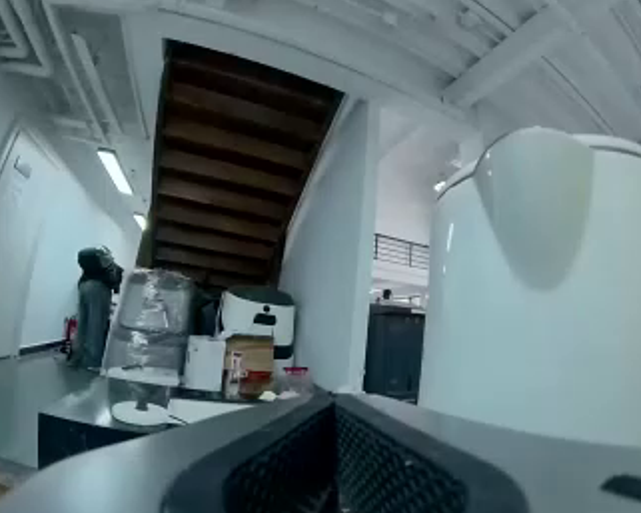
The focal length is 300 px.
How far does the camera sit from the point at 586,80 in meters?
1.568

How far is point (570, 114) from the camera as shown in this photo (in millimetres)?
1926

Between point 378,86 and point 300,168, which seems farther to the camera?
point 300,168

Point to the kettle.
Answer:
(566, 296)

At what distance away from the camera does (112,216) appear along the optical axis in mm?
4895

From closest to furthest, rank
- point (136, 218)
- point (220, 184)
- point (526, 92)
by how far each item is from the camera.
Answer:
1. point (526, 92)
2. point (220, 184)
3. point (136, 218)

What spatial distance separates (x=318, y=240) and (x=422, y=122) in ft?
4.057

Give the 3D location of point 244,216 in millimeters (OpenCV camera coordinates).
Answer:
(-759, -395, 2951)

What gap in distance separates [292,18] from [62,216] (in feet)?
12.087

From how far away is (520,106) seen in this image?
6.583 feet

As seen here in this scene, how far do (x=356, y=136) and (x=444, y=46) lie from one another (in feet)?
2.884

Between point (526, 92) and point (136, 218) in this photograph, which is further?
point (136, 218)

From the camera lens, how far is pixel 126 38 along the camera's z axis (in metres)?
1.519

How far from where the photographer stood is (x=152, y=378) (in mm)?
1554

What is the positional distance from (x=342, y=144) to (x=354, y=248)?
3.219 feet

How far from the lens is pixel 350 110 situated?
2.238 metres

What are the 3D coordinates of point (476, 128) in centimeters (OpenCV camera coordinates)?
(118.6, -97.3, 202.1)

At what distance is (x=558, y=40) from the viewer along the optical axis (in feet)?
3.972
